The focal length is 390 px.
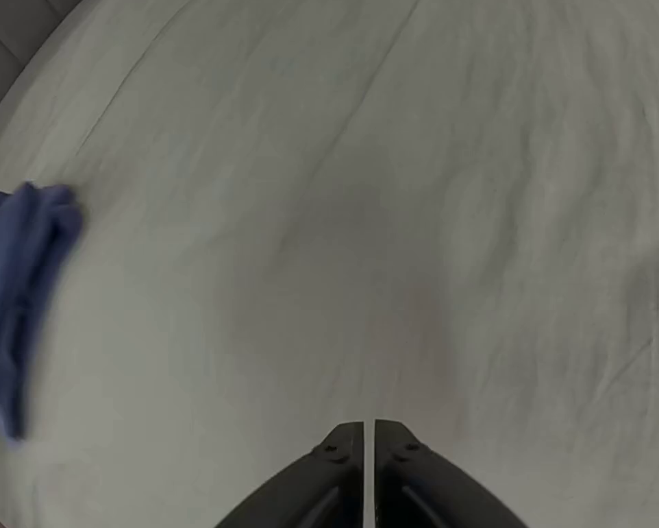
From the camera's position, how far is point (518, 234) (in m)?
0.15

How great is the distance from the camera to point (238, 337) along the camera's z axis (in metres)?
0.18

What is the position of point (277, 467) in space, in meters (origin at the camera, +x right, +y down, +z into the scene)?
(-0.023, 0.085, 0.149)

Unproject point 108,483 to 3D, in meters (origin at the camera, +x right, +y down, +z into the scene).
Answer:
(-0.123, 0.118, 0.170)

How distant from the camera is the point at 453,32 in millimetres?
217

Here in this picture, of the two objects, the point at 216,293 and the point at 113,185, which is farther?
the point at 113,185

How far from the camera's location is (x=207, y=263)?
0.662ft

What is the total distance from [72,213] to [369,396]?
0.26 metres

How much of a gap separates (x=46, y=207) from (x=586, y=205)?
360mm

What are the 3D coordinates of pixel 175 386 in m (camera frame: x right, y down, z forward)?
(-0.078, 0.060, 0.179)

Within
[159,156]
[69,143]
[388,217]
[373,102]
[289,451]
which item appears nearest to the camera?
[289,451]

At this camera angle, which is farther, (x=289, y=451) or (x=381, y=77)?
(x=381, y=77)

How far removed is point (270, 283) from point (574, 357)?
138 mm

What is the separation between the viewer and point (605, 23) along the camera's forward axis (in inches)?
7.31

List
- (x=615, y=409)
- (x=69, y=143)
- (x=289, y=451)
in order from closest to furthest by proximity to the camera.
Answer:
1. (x=615, y=409)
2. (x=289, y=451)
3. (x=69, y=143)

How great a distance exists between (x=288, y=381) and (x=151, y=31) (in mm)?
419

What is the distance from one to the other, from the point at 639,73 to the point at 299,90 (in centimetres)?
21.6

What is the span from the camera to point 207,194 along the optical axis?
0.729 ft

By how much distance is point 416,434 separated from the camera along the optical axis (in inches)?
5.42

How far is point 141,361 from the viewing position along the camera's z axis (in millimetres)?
191

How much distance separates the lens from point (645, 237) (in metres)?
0.13

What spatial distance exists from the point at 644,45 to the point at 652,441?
0.24 metres

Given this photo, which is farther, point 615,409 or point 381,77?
point 381,77
